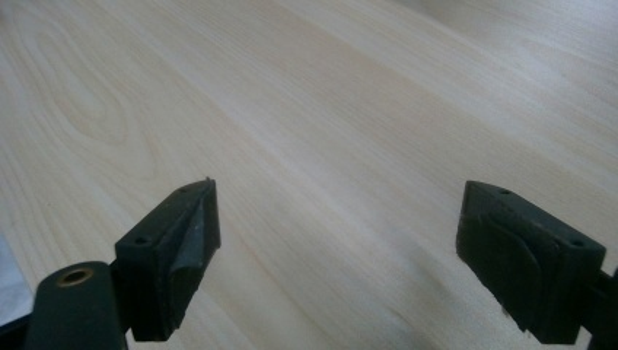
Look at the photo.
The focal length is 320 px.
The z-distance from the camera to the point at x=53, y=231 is 14.1 cm.
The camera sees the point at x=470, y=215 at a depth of 8.9 cm.
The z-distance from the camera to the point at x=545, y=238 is 6.6 cm.
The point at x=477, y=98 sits 15.9 cm from the camera.
